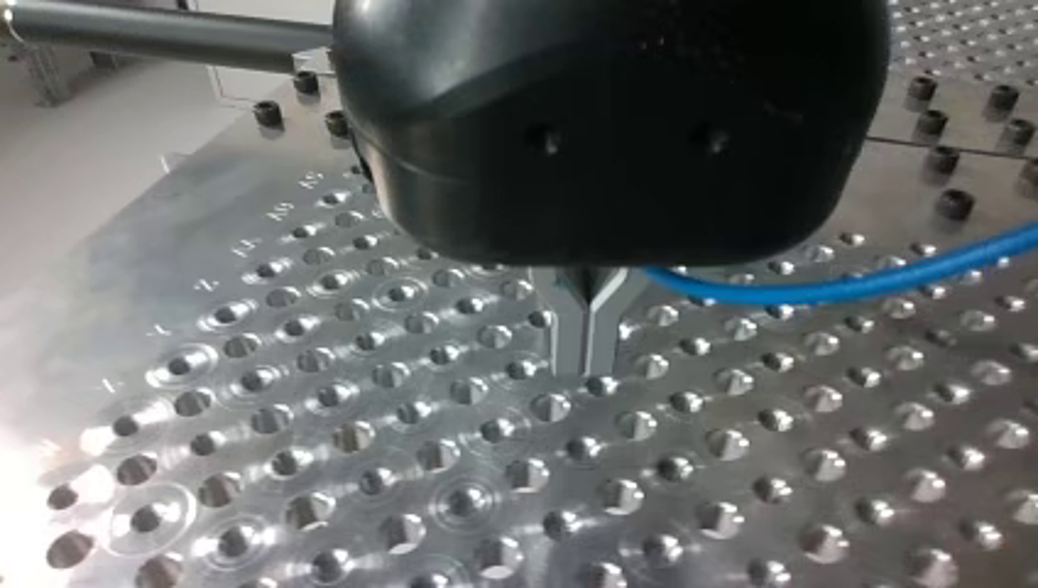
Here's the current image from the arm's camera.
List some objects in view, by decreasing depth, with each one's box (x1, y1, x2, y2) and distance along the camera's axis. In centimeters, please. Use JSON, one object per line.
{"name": "black metal tube", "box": [0, 0, 330, 71], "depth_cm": 43.6}
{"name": "black bolt", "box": [294, 71, 318, 96], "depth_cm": 30.1}
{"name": "black bolt", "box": [908, 76, 938, 100], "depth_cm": 29.6}
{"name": "black bolt", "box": [987, 86, 1018, 113], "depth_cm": 29.1}
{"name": "black bolt", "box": [252, 100, 284, 127], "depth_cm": 27.9}
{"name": "black bolt", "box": [918, 110, 947, 135], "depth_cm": 27.4}
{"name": "black bolt", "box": [326, 110, 350, 137], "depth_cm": 27.2}
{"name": "black bolt", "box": [925, 145, 960, 174], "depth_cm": 25.2}
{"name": "black bolt", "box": [938, 189, 974, 221], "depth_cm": 23.0}

